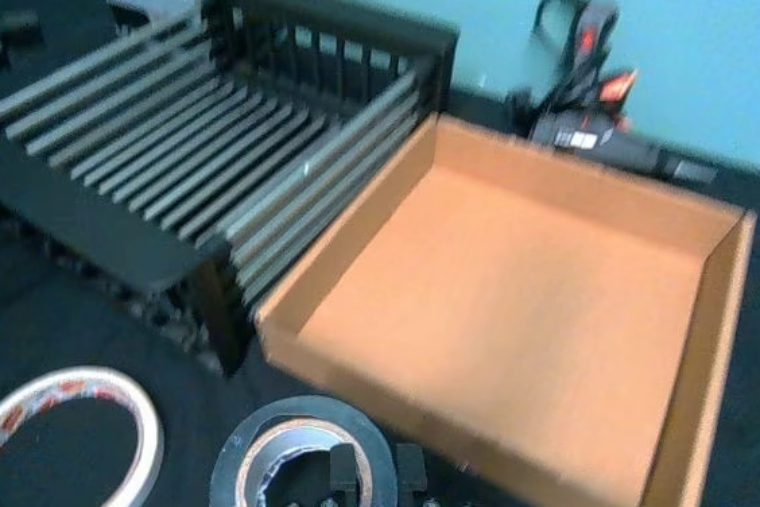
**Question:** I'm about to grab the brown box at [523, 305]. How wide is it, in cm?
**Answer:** The brown box at [523, 305]: about 20.4 cm.

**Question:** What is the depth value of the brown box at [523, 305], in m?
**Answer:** It's 0.308 m away.

